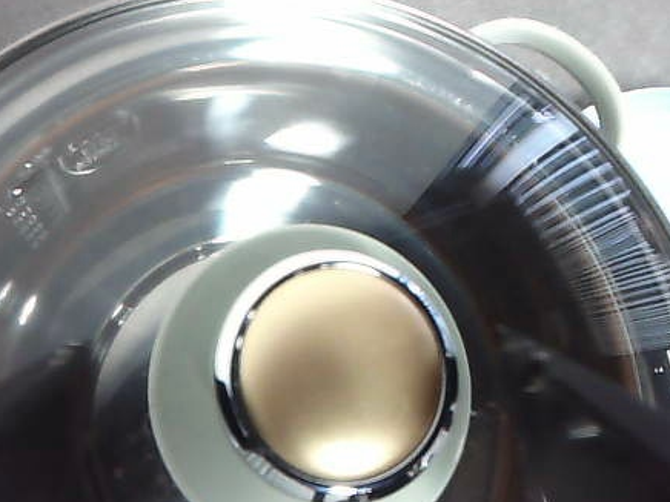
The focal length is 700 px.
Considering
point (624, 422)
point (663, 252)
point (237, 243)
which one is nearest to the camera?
point (624, 422)

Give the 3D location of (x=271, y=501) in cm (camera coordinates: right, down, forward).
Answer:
(-1.3, 5.0, 14.3)

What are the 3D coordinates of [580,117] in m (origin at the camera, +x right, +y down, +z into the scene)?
(0.074, -0.041, 0.216)

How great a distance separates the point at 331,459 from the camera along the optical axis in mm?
129

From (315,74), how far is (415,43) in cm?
3.2

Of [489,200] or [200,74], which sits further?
[489,200]

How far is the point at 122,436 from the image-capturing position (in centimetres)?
19.2

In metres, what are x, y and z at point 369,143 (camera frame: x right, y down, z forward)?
(0.012, -0.036, 0.232)

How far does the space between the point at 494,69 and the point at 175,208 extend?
111mm

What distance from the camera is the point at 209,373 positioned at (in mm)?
145

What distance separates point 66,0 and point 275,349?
0.944 feet

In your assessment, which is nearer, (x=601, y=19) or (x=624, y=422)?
(x=624, y=422)

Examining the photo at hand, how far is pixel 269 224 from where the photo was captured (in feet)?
0.78

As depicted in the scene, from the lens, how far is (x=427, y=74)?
219 millimetres

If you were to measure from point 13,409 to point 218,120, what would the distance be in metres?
0.14

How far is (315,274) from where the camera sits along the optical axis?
0.14 meters

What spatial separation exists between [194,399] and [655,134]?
0.33 m

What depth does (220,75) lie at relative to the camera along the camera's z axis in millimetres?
214

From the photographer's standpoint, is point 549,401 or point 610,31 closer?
point 549,401

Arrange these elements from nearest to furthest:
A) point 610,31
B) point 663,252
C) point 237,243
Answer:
point 237,243 < point 663,252 < point 610,31

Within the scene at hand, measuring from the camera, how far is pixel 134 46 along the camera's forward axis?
204 millimetres

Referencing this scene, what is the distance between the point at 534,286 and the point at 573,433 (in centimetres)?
13.1

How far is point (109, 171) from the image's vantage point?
0.22 metres
